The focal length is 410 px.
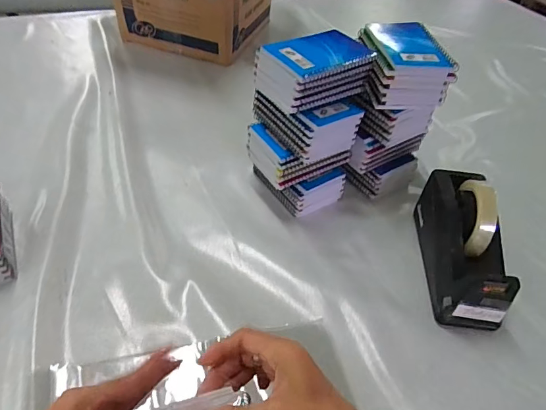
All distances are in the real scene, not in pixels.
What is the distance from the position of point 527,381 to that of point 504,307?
8.9cm

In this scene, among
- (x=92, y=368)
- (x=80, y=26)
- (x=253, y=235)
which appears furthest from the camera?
(x=80, y=26)

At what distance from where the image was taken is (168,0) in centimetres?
89.6

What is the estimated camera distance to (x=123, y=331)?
1.532ft

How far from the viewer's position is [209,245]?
1.846 feet

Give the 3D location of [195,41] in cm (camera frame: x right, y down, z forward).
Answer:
(-18.1, -38.0, 95.2)

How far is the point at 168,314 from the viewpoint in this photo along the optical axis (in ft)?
1.610

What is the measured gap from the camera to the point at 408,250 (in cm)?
59.6

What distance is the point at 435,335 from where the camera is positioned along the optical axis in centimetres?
50.1

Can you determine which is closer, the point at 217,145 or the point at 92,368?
the point at 92,368

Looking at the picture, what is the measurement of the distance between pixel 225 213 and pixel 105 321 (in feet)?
0.730

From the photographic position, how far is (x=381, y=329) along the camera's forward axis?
50.1cm

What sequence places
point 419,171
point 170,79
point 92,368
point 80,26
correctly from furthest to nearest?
point 80,26, point 170,79, point 419,171, point 92,368

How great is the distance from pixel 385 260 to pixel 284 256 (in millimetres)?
145

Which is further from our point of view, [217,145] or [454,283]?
[217,145]

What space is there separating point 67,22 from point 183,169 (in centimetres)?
67.4

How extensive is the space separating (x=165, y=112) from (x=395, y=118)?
47.0 centimetres

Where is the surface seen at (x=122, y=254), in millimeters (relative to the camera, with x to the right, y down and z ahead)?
(-200, 65, 543)

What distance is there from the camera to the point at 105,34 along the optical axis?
3.327 feet

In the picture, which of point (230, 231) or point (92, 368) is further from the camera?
point (230, 231)

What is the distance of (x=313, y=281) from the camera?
530 millimetres

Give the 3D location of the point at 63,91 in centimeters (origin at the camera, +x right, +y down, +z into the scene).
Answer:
(-43.6, -23.5, 85.1)

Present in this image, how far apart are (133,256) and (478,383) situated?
17.61 inches
